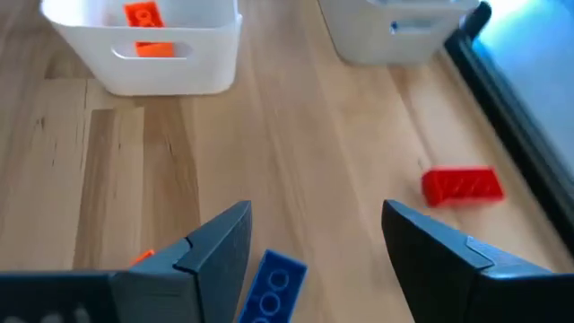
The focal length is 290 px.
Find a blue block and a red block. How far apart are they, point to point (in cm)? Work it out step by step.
Blue block: at (268, 287), depth ≈ 19.7 cm
Red block: at (462, 187), depth ≈ 25.6 cm
Difference in the image plane ≈ 17.8 cm
Depth difference = 25.6 − 19.7 = 5.9 cm
Distance = √(difference in the image plane² + depth difference²) = √(17.8² + 5.9²) = 18.8 cm
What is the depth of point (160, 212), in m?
0.229
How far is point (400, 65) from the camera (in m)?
0.354
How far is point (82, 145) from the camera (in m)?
0.245
